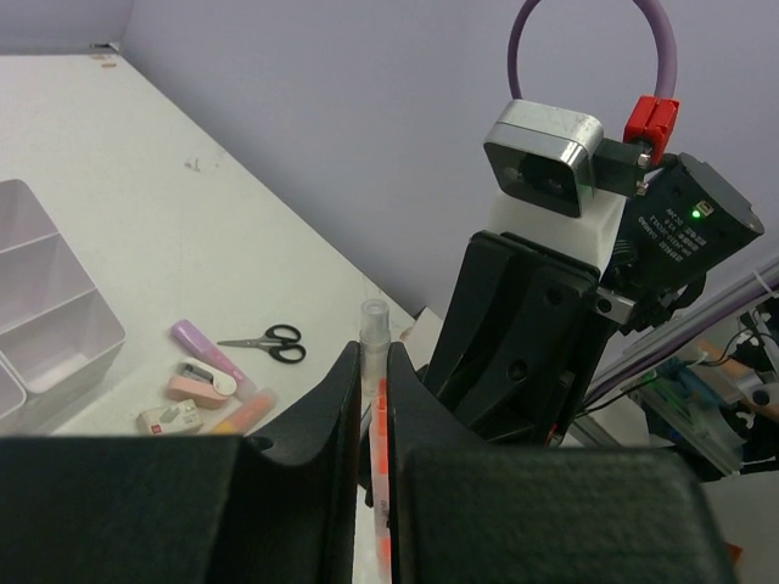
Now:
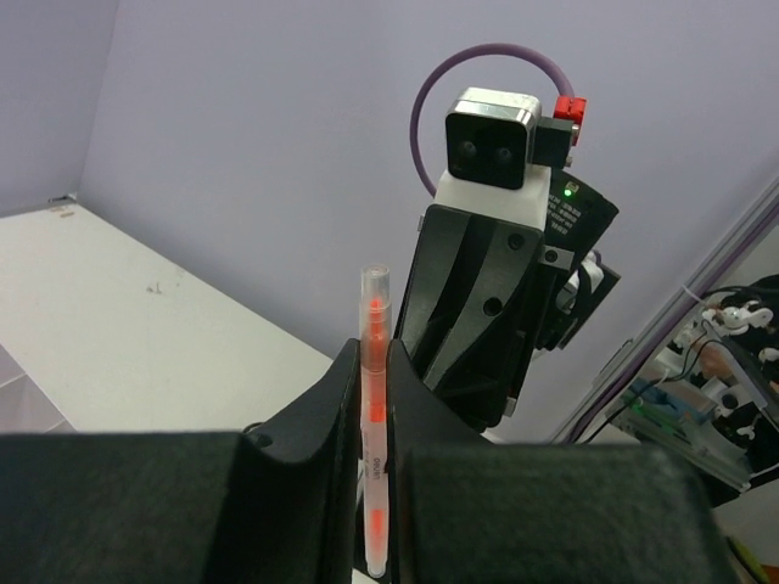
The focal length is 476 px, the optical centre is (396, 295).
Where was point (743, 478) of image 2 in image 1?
[734, 466]
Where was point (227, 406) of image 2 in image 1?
[254, 303]
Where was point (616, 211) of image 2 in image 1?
moved
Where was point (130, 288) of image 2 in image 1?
[169, 161]
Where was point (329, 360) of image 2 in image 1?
[360, 274]
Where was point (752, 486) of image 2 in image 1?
[741, 473]
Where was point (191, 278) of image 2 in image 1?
[232, 160]
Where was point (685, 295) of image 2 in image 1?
[756, 282]
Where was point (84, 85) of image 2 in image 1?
out of view
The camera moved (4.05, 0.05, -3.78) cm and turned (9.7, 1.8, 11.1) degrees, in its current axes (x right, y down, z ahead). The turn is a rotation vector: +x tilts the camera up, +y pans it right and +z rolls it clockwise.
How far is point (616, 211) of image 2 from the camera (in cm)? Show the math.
Match in image 1: it moved, so can't triangulate
Depth ≈ 29.1 cm
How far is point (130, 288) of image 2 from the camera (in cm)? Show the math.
Match in image 1: (169, 161)
Lens distortion: small
With the camera's turn undone = (169, 161) rotated by (-9.7, -1.8, -11.1) degrees = (143, 289)
Shift in x = 143 - 130 = 13 px
Pixels from centre = 143 - 396 = -253 px
Depth = (focal length × move right - pixels from centre × move ahead) / shift = (476 × 4.05 - (-253) × (-3.78)) / 13 = (1927.8 - 956.34) / 13 = 971.46 / 13 = 74.7 cm
